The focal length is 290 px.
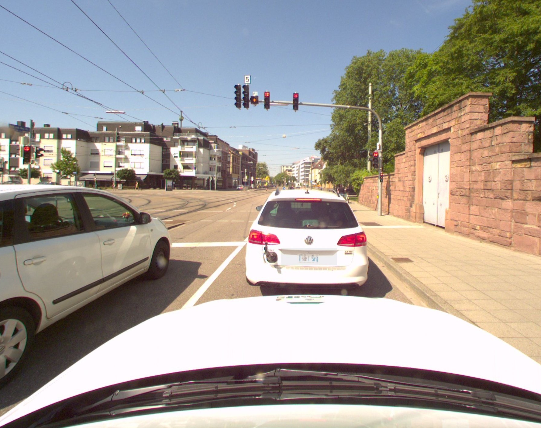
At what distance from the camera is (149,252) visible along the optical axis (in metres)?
4.70

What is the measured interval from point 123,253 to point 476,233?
7.82 metres

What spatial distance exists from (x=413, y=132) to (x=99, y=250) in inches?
446

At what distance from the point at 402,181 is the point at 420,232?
4805 mm

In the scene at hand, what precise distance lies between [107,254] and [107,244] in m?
0.11

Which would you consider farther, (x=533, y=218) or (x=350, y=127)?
(x=350, y=127)

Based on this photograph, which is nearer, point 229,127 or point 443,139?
point 443,139

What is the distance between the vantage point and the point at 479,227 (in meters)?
7.14

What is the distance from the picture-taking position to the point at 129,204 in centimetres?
443

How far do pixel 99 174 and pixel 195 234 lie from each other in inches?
2647

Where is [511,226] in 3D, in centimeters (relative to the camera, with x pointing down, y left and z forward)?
(27, -524, 600)

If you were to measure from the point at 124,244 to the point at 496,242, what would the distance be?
751 centimetres

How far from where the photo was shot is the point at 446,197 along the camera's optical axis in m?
9.17

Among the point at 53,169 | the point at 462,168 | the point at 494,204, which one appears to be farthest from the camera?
the point at 53,169

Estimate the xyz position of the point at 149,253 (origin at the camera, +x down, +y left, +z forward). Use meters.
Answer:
(0.56, 1.79, 4.69)

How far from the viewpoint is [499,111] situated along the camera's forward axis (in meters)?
13.7

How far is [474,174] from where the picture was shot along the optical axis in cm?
721

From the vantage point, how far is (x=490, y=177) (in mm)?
6586

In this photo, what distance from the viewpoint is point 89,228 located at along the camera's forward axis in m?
3.51

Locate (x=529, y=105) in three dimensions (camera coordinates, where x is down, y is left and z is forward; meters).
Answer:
(-4.38, -10.70, 10.86)

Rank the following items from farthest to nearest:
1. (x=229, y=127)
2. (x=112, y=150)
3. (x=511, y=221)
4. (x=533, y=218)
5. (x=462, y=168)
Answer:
(x=112, y=150), (x=229, y=127), (x=462, y=168), (x=511, y=221), (x=533, y=218)

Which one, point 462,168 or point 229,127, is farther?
point 229,127

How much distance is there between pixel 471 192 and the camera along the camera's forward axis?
7.38m
